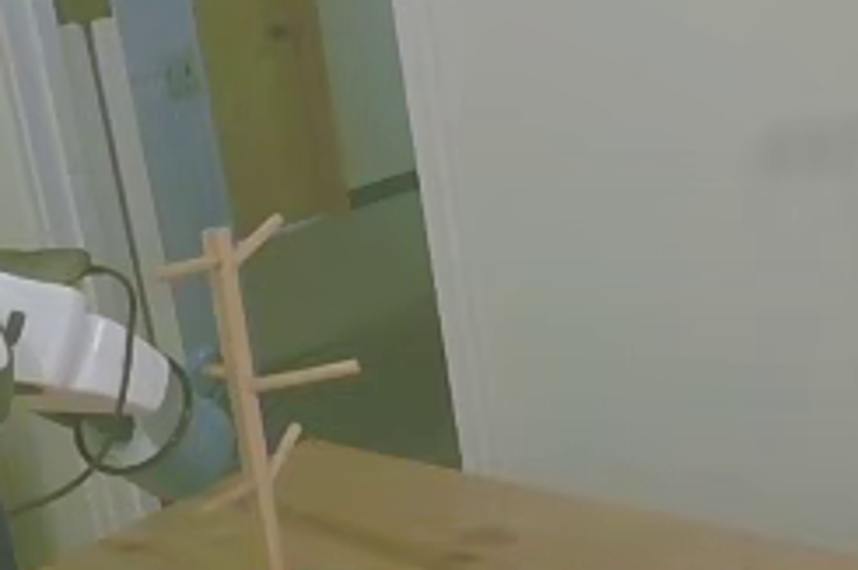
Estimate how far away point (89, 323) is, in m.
0.837
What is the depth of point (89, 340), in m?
0.834
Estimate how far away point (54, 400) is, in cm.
88.3
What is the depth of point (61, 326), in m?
0.813
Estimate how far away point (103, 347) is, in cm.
83.6
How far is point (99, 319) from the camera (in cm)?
84.0
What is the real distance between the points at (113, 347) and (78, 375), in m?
0.028
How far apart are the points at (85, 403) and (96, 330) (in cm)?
6.8
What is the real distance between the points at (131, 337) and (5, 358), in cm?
12.3
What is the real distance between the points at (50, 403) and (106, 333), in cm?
8.7
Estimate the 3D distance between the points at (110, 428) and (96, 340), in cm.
15.4
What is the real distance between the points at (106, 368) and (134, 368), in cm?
2.2
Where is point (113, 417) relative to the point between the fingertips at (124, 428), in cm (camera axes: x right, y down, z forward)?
0.1, -1.1, -3.1
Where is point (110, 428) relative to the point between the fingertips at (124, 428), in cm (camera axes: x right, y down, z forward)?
0.0, -0.4, -3.5
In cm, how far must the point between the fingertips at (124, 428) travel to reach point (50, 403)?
11.8
